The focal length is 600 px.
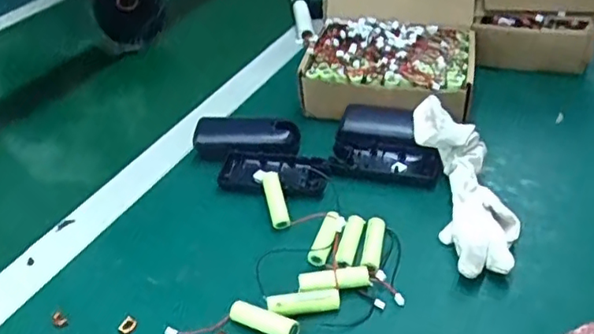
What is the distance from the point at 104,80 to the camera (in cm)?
105.4

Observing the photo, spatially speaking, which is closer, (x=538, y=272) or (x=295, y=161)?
(x=538, y=272)

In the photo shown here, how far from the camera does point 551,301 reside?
43.5 cm

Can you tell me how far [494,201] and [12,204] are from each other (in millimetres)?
1060

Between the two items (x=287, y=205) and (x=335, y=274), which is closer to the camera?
(x=335, y=274)

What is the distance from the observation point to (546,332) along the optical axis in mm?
412

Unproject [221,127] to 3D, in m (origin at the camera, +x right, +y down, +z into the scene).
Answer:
(-0.073, -0.039, 0.581)

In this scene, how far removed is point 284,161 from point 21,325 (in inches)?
9.90

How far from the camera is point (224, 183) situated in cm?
52.6

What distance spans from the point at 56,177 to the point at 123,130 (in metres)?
0.214

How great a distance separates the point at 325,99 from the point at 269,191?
0.428ft

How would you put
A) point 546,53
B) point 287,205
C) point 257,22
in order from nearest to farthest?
point 287,205
point 546,53
point 257,22

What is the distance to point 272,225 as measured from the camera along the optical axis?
0.489 m

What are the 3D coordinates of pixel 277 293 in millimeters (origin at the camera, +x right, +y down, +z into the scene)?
(-14, 90, 424)

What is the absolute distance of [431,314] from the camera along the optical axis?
1.361ft

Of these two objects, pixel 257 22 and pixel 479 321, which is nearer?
pixel 479 321

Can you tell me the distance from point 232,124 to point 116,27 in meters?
0.347

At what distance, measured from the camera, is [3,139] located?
119.9 cm

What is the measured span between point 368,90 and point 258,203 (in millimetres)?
158

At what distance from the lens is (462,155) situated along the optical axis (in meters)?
0.497

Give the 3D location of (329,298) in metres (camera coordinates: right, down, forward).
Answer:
(0.023, 0.092, 0.417)

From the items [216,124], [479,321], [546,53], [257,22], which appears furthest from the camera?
[257,22]

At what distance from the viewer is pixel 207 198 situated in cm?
52.2
